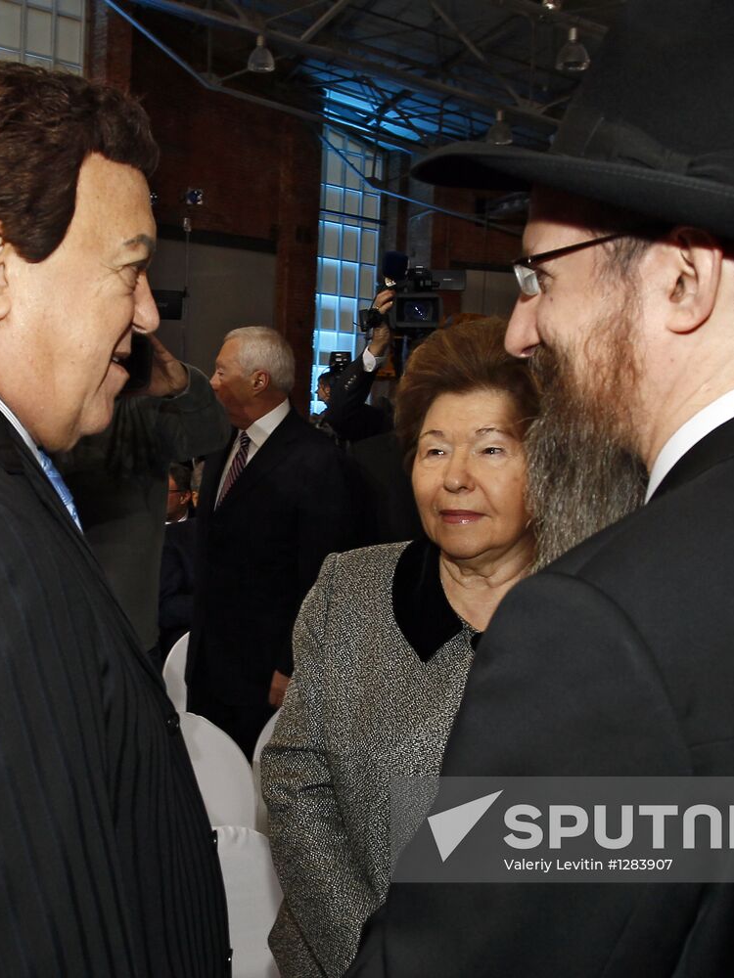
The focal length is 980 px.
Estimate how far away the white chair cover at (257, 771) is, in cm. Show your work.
Edge pixels: (275, 711), (261, 833)
True span ≈ 35.6 cm
Apparent span = √((275 − 261)² + (833 − 711)²) = 123 px
Distance = focal length × true span ÷ apparent span = 980 × 35.6 ÷ 123 = 283.6 cm
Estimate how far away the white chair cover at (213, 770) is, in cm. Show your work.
Edge pixels: (199, 716), (235, 827)
True span ≈ 33.0 cm
Apparent span = √((235 − 199)² + (827 − 716)²) = 117 px
Distance = focal length × true span ÷ apparent span = 980 × 33.0 ÷ 117 = 276.4 cm
